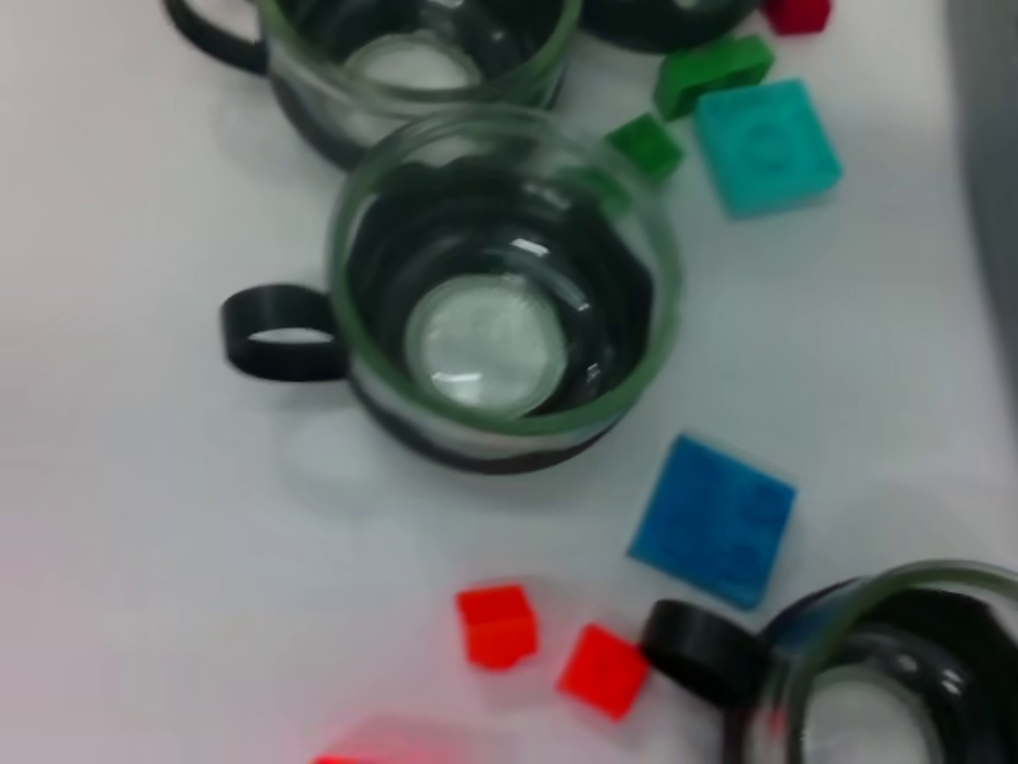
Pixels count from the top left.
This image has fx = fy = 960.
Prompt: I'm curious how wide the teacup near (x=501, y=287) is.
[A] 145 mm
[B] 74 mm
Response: [B] 74 mm

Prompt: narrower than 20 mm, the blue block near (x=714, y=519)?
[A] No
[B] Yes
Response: [A] No

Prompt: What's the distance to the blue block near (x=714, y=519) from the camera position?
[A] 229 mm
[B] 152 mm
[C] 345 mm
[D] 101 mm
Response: [A] 229 mm

